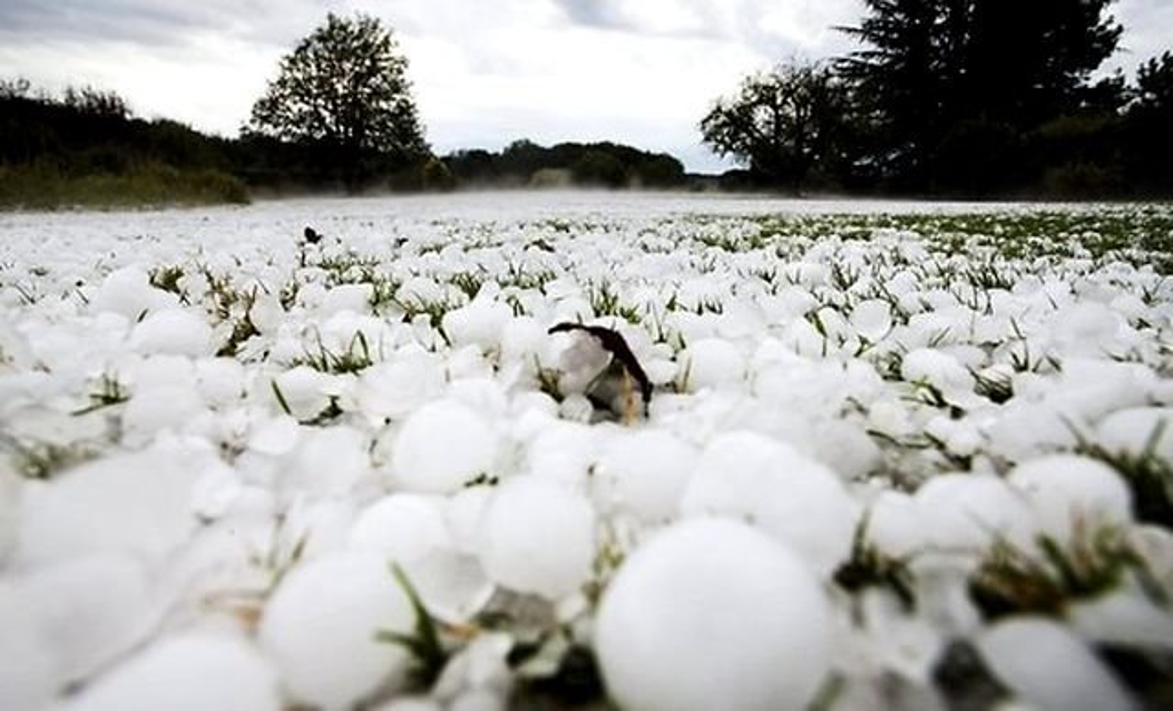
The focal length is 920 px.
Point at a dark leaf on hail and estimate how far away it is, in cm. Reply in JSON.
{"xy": [614, 350], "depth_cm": 33.6}
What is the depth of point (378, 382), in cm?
33.2
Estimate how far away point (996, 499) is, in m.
0.301
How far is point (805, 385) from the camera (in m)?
0.329
